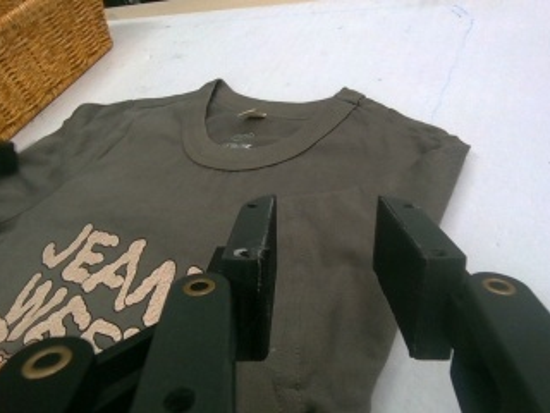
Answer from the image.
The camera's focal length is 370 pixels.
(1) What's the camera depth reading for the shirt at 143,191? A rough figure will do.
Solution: 26 cm.
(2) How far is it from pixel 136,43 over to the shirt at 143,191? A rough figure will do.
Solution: 28 cm.
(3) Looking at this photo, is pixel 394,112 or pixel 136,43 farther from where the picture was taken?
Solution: Pixel 136,43.
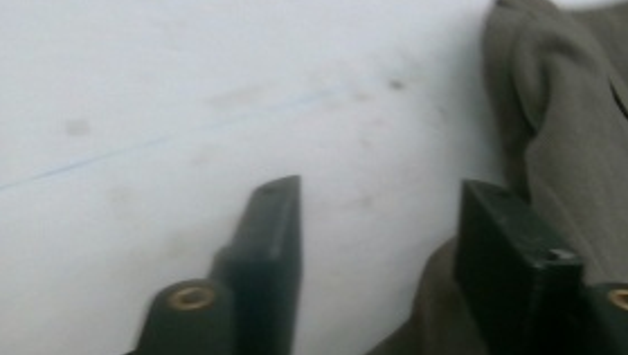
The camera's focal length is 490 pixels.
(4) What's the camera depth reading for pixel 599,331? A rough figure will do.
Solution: 6 cm.
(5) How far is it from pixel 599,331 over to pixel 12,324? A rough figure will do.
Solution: 12 cm.
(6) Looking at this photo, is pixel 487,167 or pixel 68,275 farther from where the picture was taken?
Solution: Pixel 487,167.
